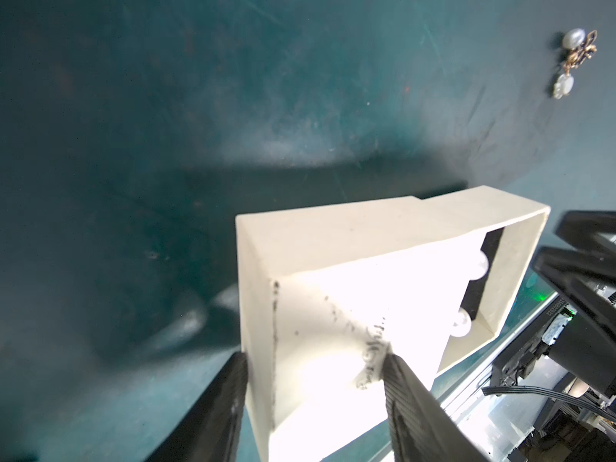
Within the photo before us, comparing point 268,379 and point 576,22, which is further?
point 576,22

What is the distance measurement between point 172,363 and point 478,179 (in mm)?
165

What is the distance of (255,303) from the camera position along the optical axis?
7.5cm

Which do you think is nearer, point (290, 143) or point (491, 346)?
point (290, 143)

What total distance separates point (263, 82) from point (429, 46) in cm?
6.5

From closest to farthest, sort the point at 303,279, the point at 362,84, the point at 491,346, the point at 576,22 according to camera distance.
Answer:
1. the point at 303,279
2. the point at 362,84
3. the point at 576,22
4. the point at 491,346

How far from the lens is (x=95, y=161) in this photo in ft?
0.209

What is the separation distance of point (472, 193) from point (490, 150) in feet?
0.095

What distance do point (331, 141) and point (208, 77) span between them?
0.135 feet

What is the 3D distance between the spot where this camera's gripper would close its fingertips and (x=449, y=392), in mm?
232

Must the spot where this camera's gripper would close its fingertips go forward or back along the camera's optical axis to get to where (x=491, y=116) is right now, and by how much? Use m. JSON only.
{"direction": "forward", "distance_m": 0.026}

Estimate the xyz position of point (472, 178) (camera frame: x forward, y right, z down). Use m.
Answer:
(0.135, 0.089, -0.026)

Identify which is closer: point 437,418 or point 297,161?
point 437,418

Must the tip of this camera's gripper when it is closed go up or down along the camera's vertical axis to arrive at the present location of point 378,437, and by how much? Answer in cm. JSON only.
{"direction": "down", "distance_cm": 10.8}

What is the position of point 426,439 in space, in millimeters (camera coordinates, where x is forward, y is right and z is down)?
(63, 29, 47)

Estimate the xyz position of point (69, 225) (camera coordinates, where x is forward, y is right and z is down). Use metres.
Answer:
(0.067, -0.059, -0.001)

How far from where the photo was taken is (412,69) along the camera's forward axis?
0.092 meters

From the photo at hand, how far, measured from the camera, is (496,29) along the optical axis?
0.103 metres

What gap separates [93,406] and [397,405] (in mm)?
99

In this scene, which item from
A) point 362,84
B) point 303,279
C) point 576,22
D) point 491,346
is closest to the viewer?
point 303,279

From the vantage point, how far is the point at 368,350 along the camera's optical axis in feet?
0.279

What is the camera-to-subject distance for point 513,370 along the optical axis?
29.5 centimetres

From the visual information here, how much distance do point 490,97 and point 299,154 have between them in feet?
0.327

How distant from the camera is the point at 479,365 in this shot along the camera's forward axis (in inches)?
10.61

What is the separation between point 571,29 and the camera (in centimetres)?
12.4

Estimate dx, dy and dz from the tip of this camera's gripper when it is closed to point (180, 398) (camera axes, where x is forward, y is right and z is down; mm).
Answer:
(7, -53, 12)

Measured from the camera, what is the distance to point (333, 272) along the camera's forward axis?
66 mm
